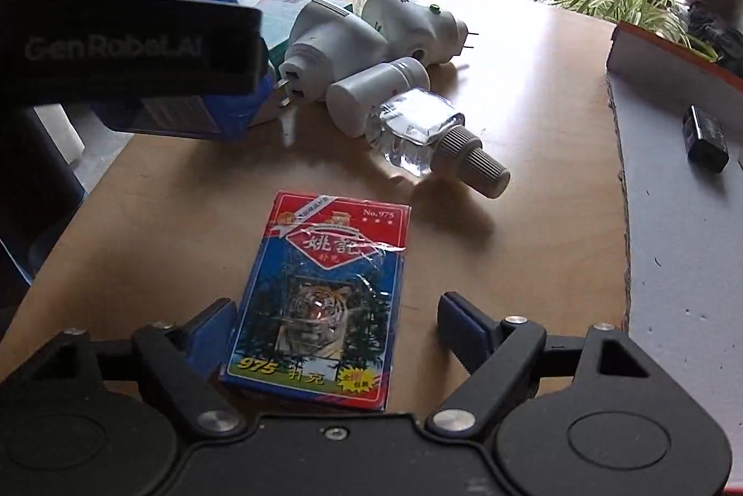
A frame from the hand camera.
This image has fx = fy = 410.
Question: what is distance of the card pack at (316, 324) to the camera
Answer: around 138 millimeters

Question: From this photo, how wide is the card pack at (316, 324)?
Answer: around 57 millimeters

